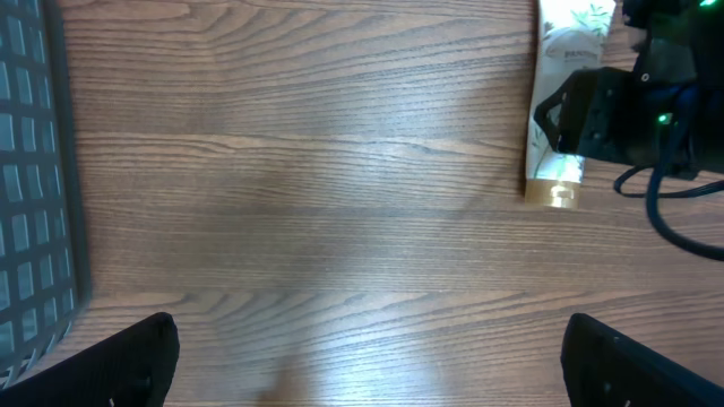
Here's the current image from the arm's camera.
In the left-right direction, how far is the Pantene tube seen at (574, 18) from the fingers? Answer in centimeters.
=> Around 21.2 centimeters right.
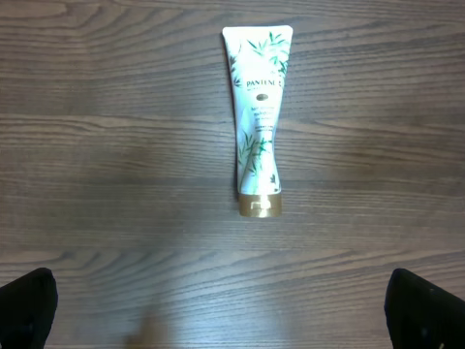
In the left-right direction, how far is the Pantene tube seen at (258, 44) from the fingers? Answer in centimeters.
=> Around 4.8 centimeters right.
